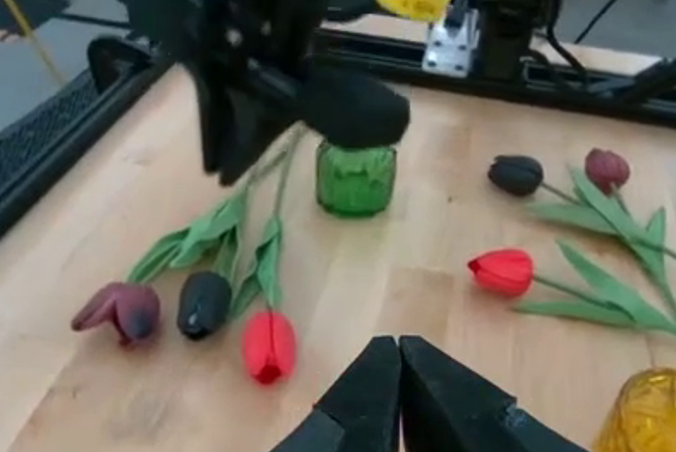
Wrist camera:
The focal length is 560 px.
If a caption for this image read 'the near-black tulip at 206,291 is on the left, the green vase is on the right', would the caption contain an error?
No.
Someone named the side of the green vase that the near-black tulip at 206,291 is on and got it right. Which side did they name, right or left?
Left.
Pushing the red tulip at 500,267 from its left side in the image, would it travel toward the middle or the edge of the photo?
The edge.
From the camera's view, which side of the maroon tulip at 122,305 faces away from the red tulip at 500,267, left or right, so a sideways reach there won't hit the red tulip at 500,267?
Left.
